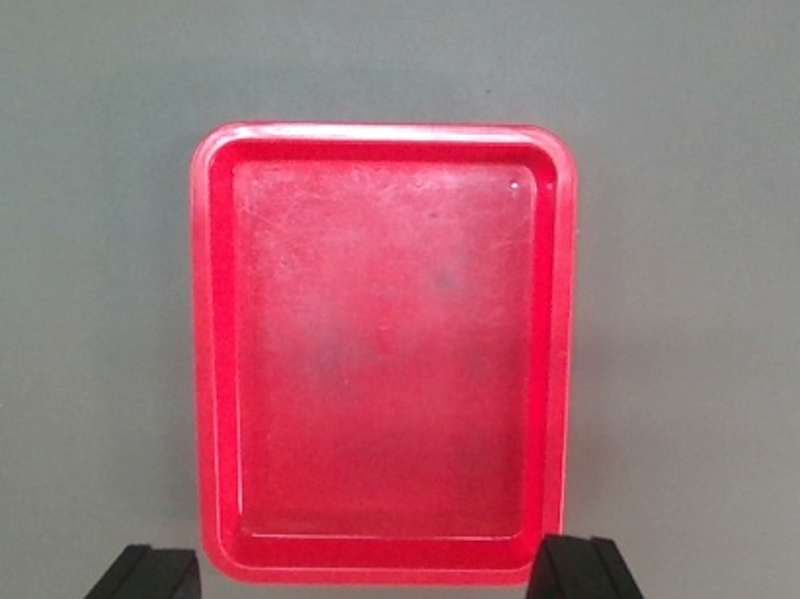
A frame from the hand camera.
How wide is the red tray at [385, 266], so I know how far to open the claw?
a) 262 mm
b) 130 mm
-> a
